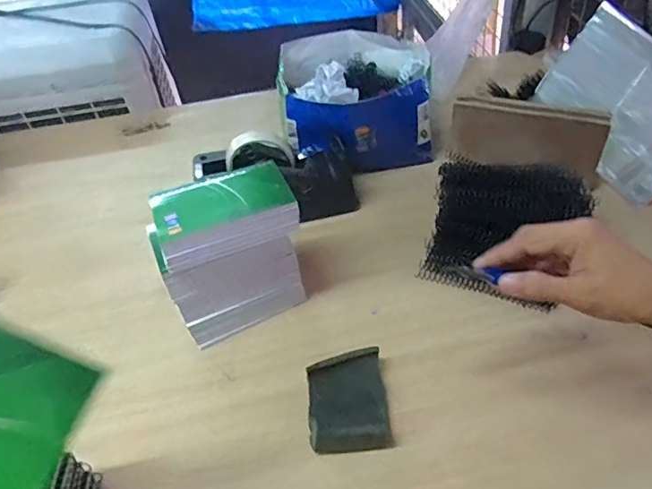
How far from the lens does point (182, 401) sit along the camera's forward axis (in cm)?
53.0

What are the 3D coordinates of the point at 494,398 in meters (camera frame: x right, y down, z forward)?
(0.166, 0.151, 0.494)

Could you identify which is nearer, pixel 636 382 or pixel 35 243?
pixel 636 382

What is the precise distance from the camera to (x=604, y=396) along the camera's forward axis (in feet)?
1.636

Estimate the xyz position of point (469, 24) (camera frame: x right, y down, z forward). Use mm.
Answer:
(292, -446, 1023)

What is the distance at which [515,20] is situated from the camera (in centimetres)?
107.7

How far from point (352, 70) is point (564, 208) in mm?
465

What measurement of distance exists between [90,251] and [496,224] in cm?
56.1

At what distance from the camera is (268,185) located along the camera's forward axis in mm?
518

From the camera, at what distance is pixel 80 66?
37.06 inches

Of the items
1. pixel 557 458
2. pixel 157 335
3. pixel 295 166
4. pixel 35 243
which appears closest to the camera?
pixel 557 458

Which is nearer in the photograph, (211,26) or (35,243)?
(35,243)

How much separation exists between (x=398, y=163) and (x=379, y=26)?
5.477 feet

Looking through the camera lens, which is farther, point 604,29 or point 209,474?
point 604,29

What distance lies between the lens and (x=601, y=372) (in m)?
0.518

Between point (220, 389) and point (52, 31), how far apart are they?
0.777 metres

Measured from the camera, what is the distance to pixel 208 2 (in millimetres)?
1919

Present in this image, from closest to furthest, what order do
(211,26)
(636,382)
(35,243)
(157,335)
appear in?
1. (636,382)
2. (157,335)
3. (35,243)
4. (211,26)

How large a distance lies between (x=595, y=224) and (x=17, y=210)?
801mm

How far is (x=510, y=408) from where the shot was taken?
48.6 cm

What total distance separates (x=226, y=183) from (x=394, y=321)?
241 mm

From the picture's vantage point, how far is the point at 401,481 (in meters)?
0.444

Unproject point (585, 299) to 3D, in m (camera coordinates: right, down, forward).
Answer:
(0.177, 0.038, 0.339)
